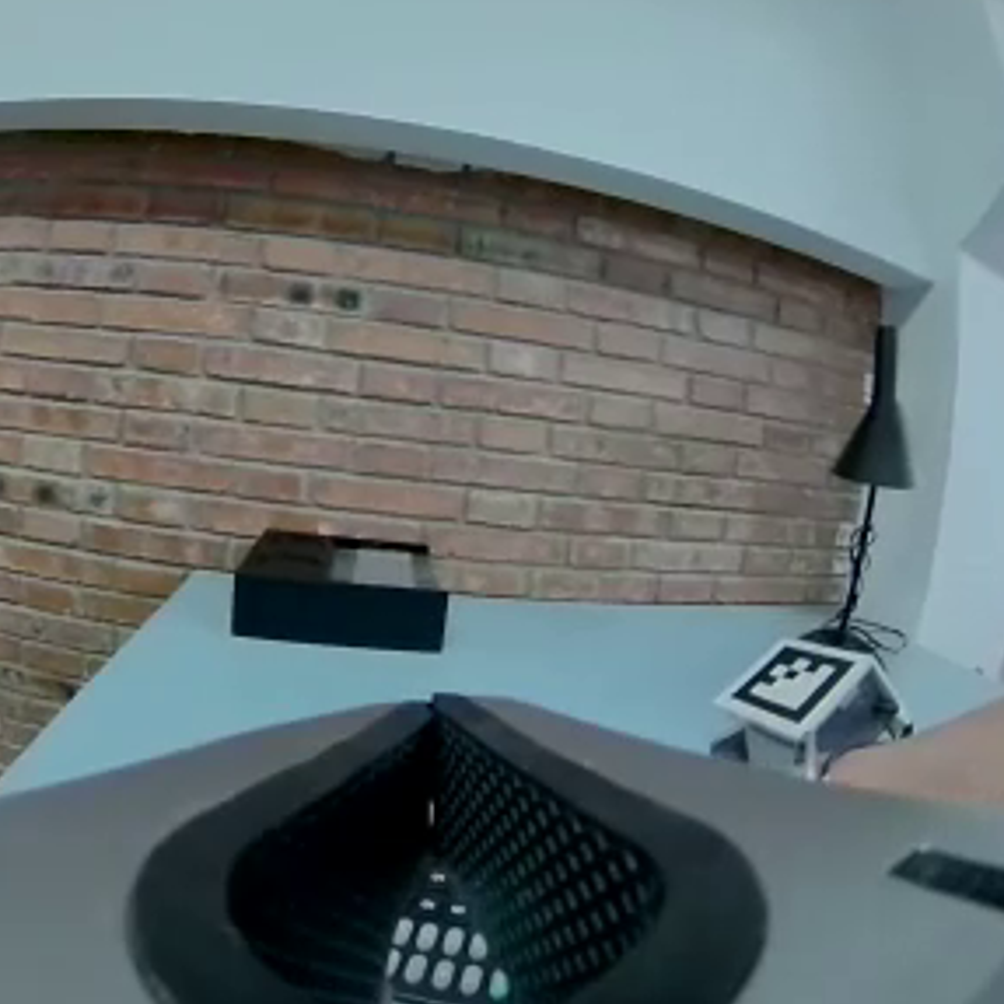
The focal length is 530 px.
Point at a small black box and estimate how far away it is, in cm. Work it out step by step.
Location: (302, 585)
Opposite edges: (234, 581), (447, 602)
Size in pixels = √((447 − 234)² + (602 − 581)²) = 214 px
Physical size ≈ 24.2 cm
Depth = focal length × physical size / size in pixels = 530 × 24.2 / 214 = 59.9 cm
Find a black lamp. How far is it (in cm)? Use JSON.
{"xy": [876, 460], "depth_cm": 57.6}
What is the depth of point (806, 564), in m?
0.886
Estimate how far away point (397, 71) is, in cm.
61.0
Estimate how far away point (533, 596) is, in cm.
82.1
